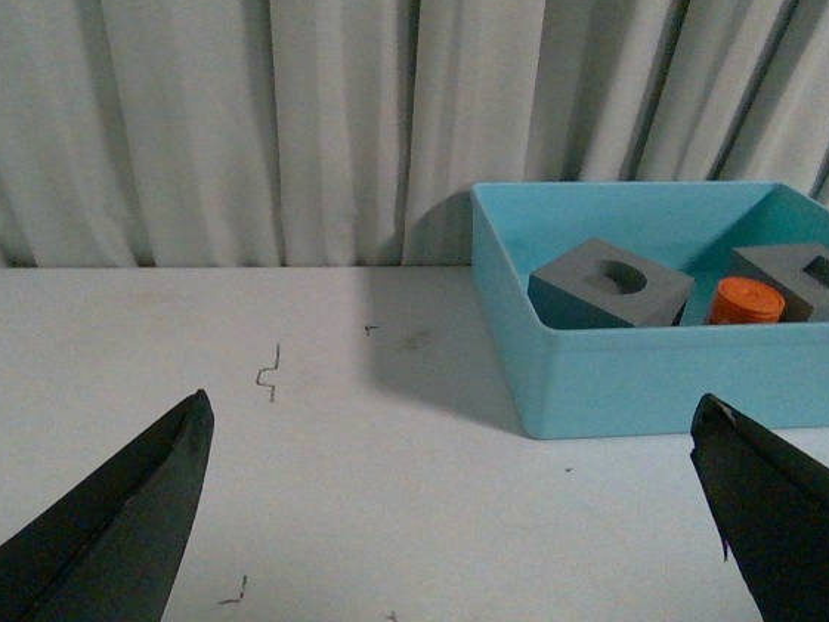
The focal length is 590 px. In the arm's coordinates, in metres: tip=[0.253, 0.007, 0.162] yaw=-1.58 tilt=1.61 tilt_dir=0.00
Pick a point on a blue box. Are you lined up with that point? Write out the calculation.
Blue box: at (655, 383)
Going straight down, the gripper lands: below the image
Offset right in the image ≈ 0.176 m
Offset up in the image ≈ 0.234 m
Image right, in the arm's axes = (cos(yaw), sin(yaw)) = (cos(-1.58), sin(-1.58)) = (-0.009, -1.000)
Image up, in the arm's axes = (-sin(yaw), cos(yaw)) = (1.000, -0.009)
Move = offset right * image right + offset up * image up = 0.176 * (-0.009, -1.000) + 0.234 * (1.000, -0.009) = (0.232, -0.178) m
New position = tip + move = (0.253, 0.007) + (0.232, -0.178) = (0.485, -0.171) m
Distance to move = sqrt(0.232^2 + (-0.178)^2) = 0.292 m
Lined up (within 0.02 m)? 0.292 >= 0.02, so no
